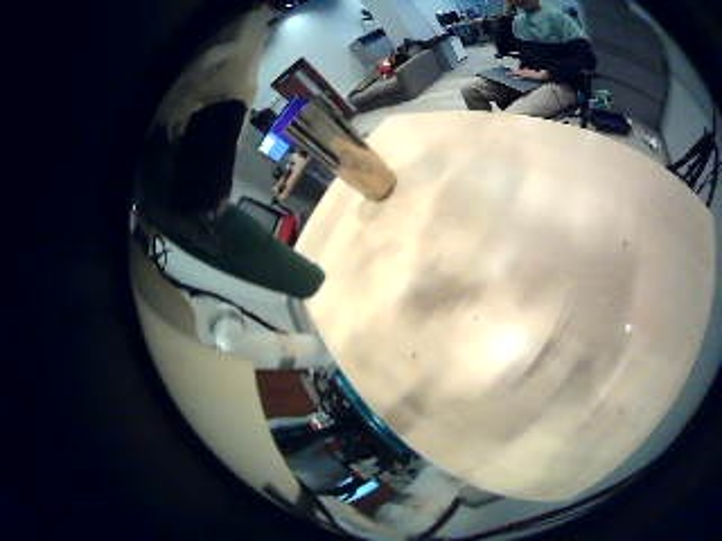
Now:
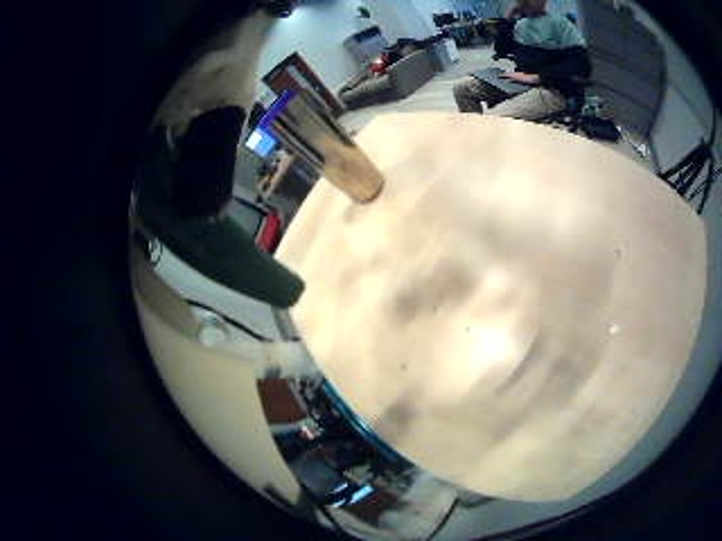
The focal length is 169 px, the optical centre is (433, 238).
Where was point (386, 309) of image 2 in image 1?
[401, 304]
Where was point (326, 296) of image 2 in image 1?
[341, 291]
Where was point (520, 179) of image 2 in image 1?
[531, 174]
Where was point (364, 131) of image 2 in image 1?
[376, 133]
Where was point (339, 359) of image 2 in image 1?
[353, 351]
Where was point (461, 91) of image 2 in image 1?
[469, 90]
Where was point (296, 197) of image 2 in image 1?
[312, 198]
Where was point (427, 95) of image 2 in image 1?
[435, 96]
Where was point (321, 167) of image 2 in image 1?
[335, 168]
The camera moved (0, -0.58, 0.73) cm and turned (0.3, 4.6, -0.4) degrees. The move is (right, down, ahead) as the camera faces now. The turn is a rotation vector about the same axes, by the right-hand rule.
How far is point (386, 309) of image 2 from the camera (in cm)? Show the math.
Same point in image 1: (401, 304)
Lens distortion: small
Without the rotation = (401, 304) rotated by (-0.3, -4.6, 0.4) degrees = (386, 306)
Disparity in y = 306 - 309 = -3 px, too small to triangulate
Depth ≈ 28.0 cm
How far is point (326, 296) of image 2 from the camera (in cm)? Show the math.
Same point in image 1: (341, 291)
Lens distortion: too large to triangulate
Depth ≈ 33.9 cm
